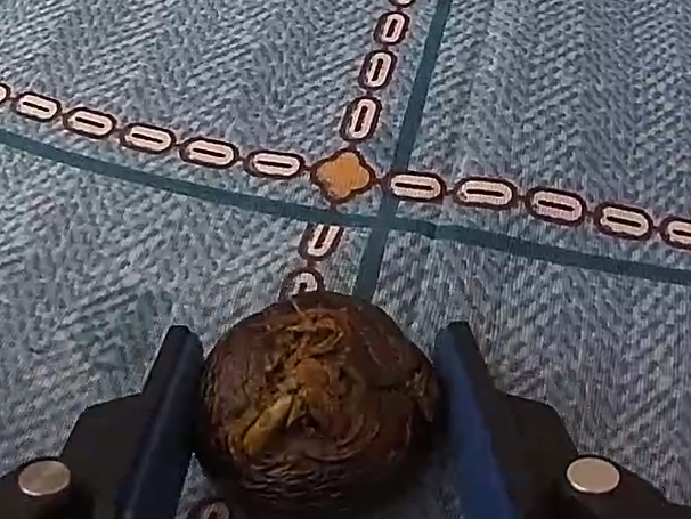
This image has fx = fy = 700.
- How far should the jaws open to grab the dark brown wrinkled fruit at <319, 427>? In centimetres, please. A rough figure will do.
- I'd put it at 4cm.
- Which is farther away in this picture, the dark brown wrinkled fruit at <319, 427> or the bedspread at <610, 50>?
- The bedspread is more distant.
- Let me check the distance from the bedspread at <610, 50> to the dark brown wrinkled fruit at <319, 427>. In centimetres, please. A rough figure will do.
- Best guess: 13cm.
